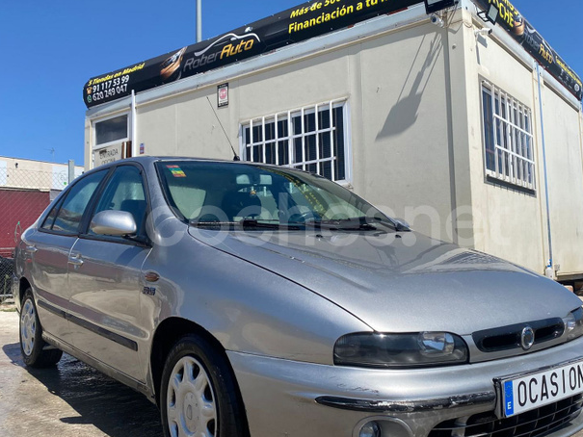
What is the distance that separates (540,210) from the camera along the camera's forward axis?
8001 millimetres

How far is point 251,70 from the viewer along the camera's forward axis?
8245 millimetres

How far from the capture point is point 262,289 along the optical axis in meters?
2.07

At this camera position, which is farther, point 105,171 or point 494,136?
point 494,136

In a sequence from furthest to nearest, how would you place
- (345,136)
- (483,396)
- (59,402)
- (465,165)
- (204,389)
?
(345,136) > (465,165) > (59,402) > (204,389) > (483,396)

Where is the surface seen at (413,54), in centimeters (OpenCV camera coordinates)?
(141, -189, 657)

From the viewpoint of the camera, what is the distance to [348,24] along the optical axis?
718 cm

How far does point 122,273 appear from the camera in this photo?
2823 millimetres

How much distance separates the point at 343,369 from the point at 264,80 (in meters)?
6.75

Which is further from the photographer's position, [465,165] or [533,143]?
[533,143]

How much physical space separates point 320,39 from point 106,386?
516 centimetres

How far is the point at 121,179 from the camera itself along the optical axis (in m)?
3.40

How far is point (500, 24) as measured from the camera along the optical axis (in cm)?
708

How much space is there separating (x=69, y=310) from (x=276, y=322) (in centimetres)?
190

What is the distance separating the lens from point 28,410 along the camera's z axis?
343 centimetres

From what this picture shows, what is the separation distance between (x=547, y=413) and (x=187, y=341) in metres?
1.38

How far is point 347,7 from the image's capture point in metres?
7.18

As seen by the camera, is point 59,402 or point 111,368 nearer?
point 111,368

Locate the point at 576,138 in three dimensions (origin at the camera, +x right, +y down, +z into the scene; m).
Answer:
(5.05, -1.43, 9.97)

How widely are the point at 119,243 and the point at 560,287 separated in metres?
2.13

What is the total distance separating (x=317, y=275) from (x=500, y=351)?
691mm

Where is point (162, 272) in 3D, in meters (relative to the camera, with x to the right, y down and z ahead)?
(-0.55, 0.23, 2.53)

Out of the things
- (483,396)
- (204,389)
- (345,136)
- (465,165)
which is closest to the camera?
(483,396)
